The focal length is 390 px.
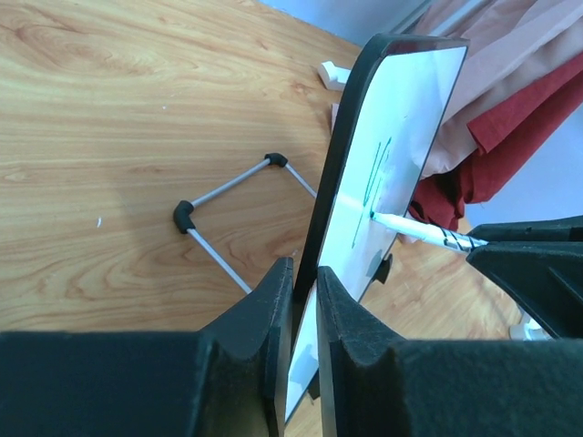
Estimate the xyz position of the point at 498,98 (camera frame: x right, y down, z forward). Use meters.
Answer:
(0.222, -0.128, 0.411)

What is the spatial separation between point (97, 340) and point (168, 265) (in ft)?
0.76

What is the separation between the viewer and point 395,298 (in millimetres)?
429

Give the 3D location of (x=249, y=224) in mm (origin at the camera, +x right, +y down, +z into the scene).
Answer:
(-34, 5, 325)

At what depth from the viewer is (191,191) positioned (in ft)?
0.98

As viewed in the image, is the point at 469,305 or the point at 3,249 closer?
the point at 3,249

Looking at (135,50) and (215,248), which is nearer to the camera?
(215,248)

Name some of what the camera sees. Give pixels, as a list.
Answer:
- thin wire stand [230,185]

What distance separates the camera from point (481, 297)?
609 millimetres

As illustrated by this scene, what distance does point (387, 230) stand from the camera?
0.776 feet

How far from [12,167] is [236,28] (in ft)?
1.08

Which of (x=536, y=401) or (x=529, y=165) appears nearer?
(x=536, y=401)

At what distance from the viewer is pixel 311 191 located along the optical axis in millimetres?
411

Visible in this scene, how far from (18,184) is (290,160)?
0.25m

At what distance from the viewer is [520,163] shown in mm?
448

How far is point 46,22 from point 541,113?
0.47 metres

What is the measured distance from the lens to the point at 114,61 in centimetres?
30.8

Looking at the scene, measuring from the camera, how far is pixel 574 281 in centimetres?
18.4
